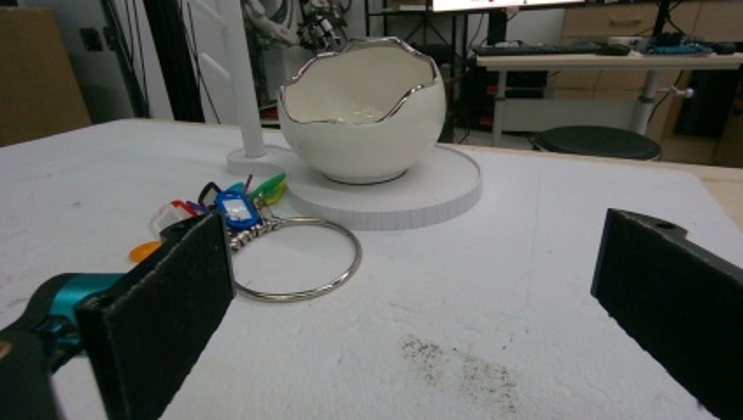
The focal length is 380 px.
**Give your best guess for how wide the white bowl is.
A. 3.9 cm
B. 21.8 cm
C. 12.3 cm
D. 6.9 cm**
C. 12.3 cm

**distance from camera to the white bowl?
A. 64.5 cm
B. 35.5 cm**
B. 35.5 cm

